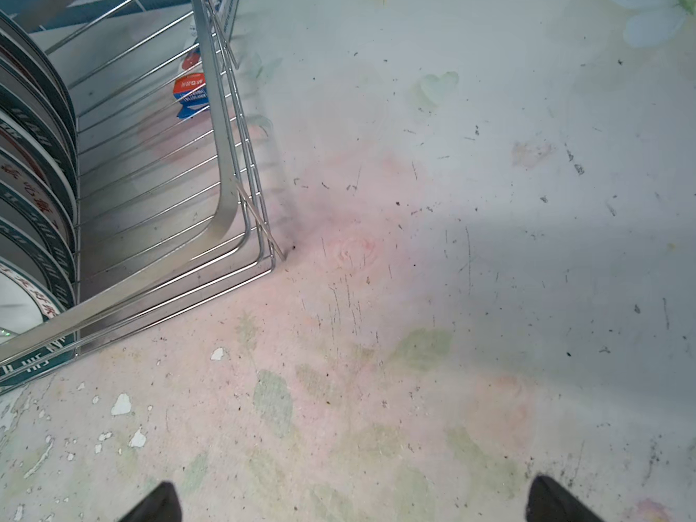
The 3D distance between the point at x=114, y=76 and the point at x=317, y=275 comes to 16.0 inches.
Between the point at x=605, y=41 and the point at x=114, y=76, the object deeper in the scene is the point at x=114, y=76.
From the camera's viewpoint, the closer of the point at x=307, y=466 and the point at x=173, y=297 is the point at x=307, y=466.
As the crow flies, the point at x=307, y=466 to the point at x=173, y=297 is 7.4 inches.
